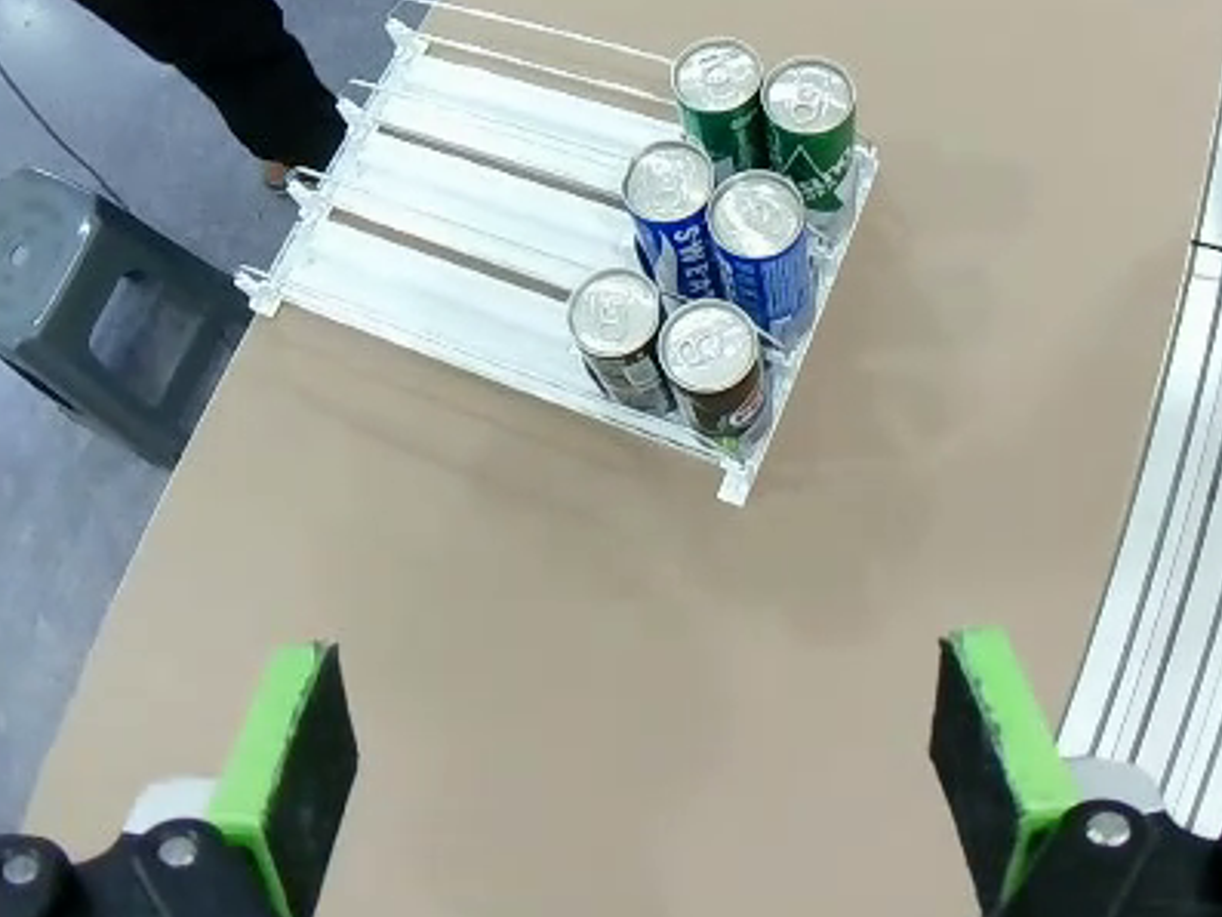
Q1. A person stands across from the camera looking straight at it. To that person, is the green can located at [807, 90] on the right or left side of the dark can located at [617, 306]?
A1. left

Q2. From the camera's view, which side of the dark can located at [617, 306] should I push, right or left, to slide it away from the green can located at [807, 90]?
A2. right

